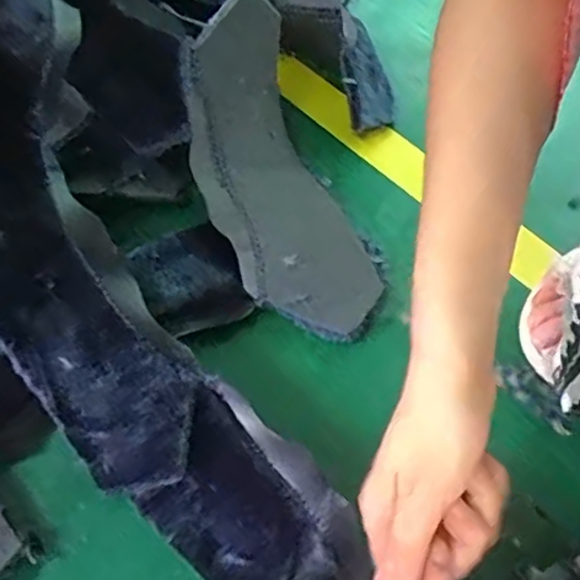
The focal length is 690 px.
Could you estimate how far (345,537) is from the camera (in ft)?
1.302

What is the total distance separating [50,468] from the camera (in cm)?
48.8

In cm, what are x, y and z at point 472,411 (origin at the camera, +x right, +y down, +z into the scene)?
(8.5, 5.6, 32.5)

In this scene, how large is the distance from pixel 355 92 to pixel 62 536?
416 millimetres

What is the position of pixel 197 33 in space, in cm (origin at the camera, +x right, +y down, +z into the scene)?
(-7.6, -20.9, 55.7)

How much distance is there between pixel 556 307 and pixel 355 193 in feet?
0.650

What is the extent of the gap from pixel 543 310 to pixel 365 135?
237 mm

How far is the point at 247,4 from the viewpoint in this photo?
55.7 centimetres

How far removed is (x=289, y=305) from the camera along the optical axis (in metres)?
0.533

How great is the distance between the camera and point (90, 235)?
1.666 ft

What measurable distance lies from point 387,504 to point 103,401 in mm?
218

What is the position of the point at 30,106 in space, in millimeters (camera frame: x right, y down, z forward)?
(-192, -136, 515)

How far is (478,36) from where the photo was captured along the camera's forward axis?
0.339 metres

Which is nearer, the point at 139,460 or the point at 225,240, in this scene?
the point at 139,460

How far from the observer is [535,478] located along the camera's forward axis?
0.478 meters

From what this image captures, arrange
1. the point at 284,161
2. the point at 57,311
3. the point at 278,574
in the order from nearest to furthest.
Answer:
the point at 278,574
the point at 57,311
the point at 284,161

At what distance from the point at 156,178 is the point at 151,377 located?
0.189 metres

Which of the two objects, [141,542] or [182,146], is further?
[182,146]

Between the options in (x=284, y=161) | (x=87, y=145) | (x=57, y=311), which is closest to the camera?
(x=57, y=311)

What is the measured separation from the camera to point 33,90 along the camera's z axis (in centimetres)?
51.1

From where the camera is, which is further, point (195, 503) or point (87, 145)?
point (87, 145)

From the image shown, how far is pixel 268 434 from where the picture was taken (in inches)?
18.34

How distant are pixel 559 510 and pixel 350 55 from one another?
0.395 meters
